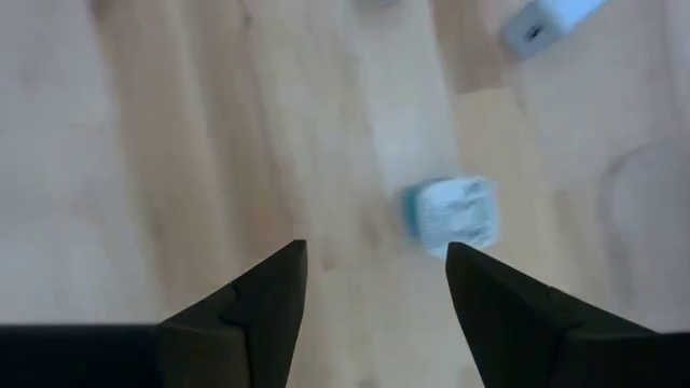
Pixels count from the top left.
the white block at (539, 23) lateral position vs fingertips = 8.3 centimetres to the right
the white block at (539, 23) vertical misalignment, end effector frame = 7.4 centimetres up
TCP to the white block at (539, 23) along tool axis = 9.1 centimetres
